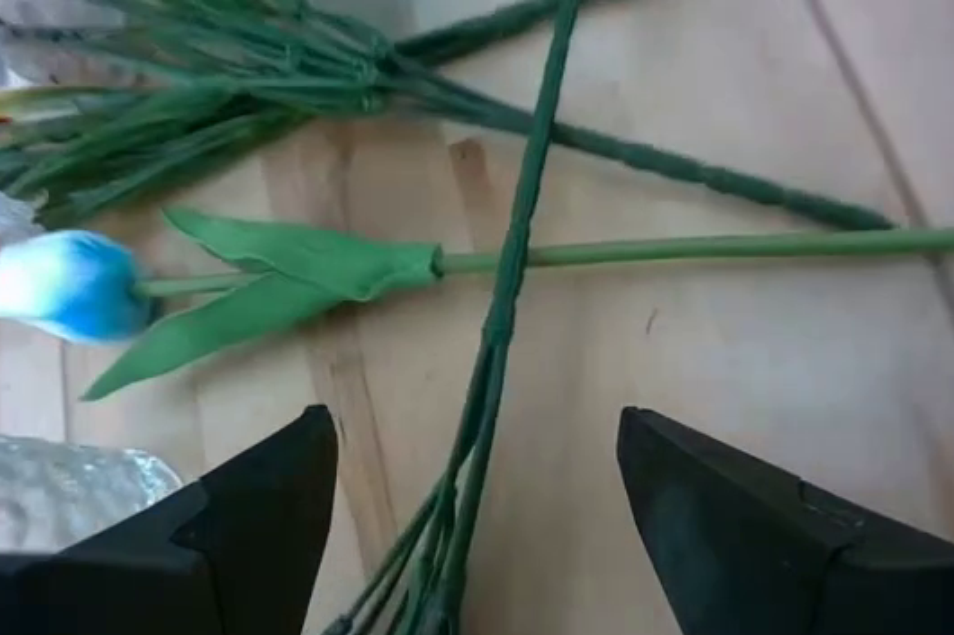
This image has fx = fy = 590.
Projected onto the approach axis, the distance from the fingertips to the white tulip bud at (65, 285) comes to 6 centimetres.
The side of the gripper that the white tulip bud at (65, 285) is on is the left.
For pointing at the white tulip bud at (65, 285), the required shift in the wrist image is up.
